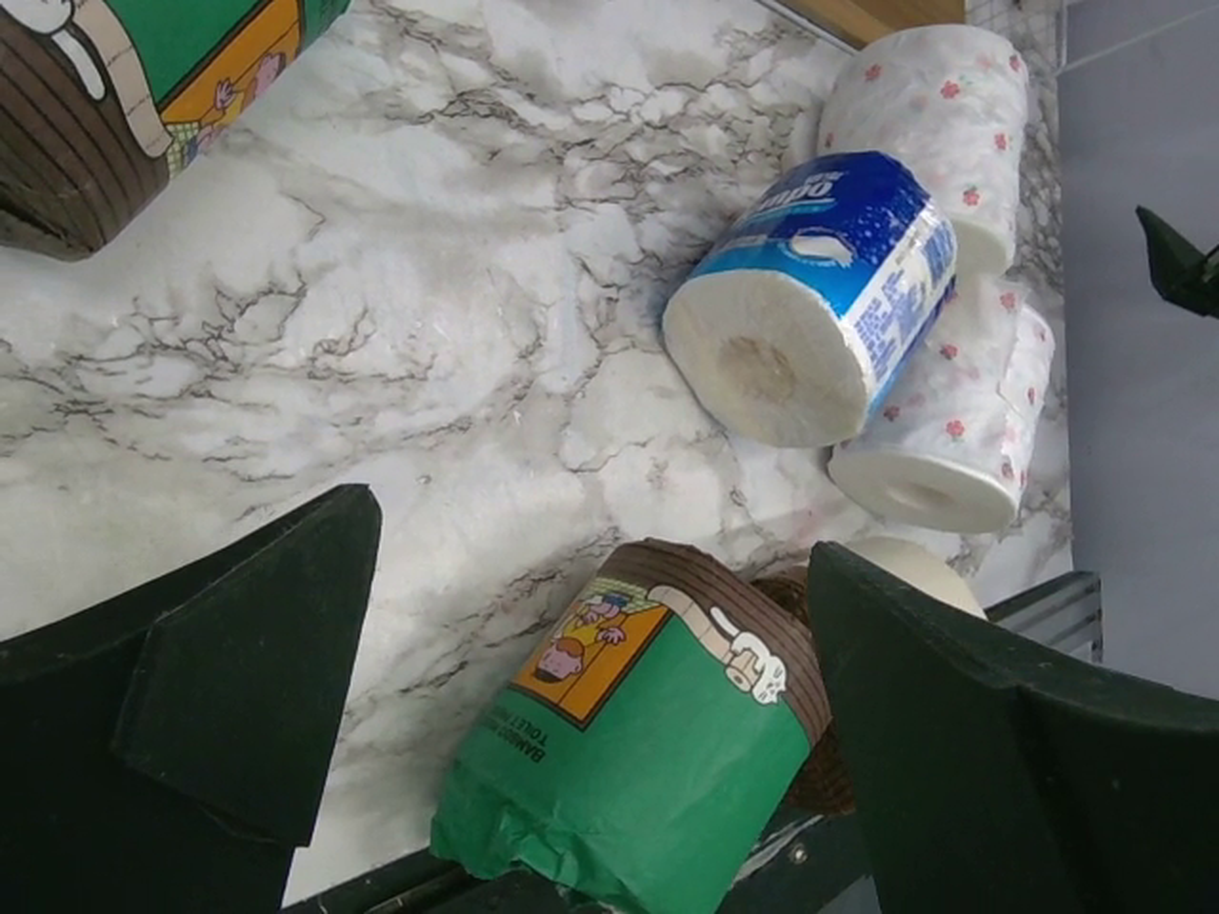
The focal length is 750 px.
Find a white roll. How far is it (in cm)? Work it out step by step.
Location: (934, 96)
Edges: (819, 136), (1019, 155)
Size in the image = √((1019 − 819)² + (155 − 136)²) = 201 px
True size ≈ 10.9 cm
Distance = focal length × true size / size in the image = 750 × 10.9 / 201 = 40.7 cm
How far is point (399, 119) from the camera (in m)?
0.294
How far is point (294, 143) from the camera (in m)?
0.269
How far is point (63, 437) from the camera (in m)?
0.226
